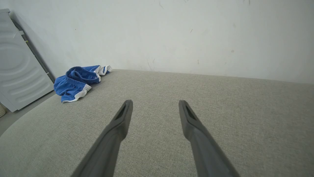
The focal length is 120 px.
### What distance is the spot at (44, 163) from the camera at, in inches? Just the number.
9

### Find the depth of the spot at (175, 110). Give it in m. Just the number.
0.26

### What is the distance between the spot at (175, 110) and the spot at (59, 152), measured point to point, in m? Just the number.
0.25

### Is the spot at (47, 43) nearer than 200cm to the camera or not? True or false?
true

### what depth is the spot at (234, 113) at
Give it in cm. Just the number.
23

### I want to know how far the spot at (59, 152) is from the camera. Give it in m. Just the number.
0.24

